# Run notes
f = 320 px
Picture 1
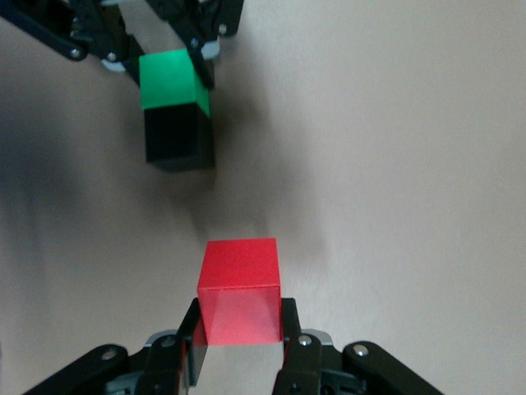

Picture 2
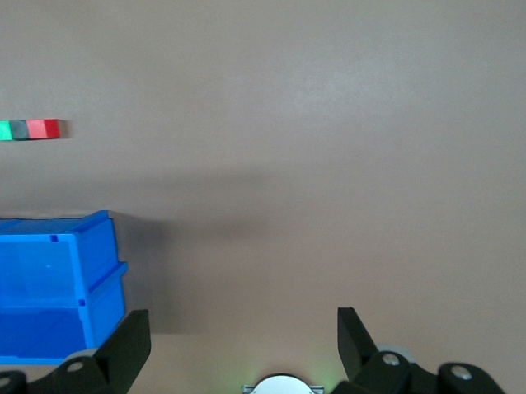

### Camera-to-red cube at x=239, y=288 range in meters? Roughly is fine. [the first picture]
I'd estimate 0.13 metres.

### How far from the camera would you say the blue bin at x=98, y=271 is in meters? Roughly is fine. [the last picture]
0.60 metres.

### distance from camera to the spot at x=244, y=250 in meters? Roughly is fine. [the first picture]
The camera is 0.15 metres from the spot at x=244, y=250.

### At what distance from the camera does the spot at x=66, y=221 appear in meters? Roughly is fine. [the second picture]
Maybe 0.63 metres.

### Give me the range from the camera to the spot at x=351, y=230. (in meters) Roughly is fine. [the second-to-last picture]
It's roughly 0.23 metres from the lens.

